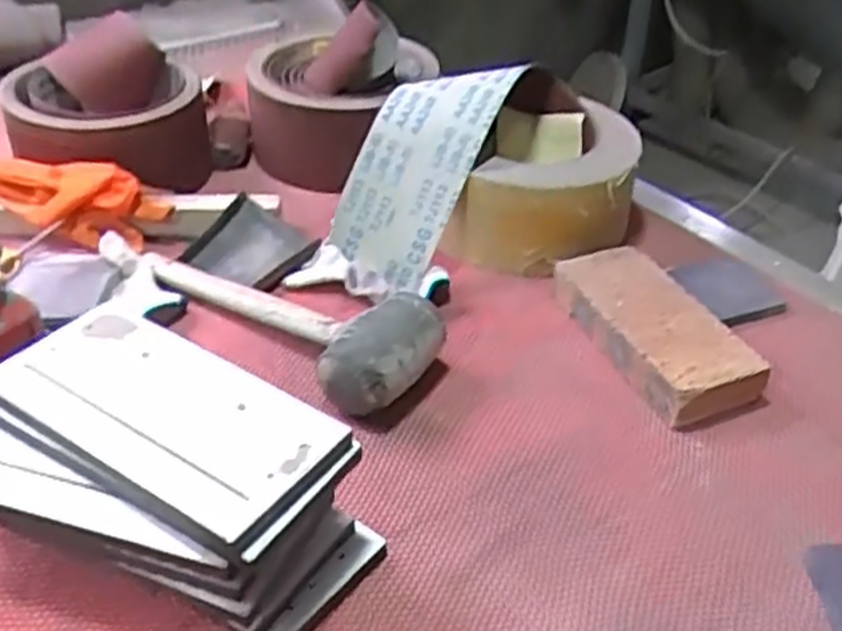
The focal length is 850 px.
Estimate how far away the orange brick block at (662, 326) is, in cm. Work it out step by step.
Opposite edges: (567, 259), (734, 409)
Physical size ≈ 22.5 cm
Size in pixels = √((734 - 567)² + (409 - 259)²) = 224 px
Depth = focal length · physical size / size in pixels = 850 · 22.5 / 224 = 85.4 cm
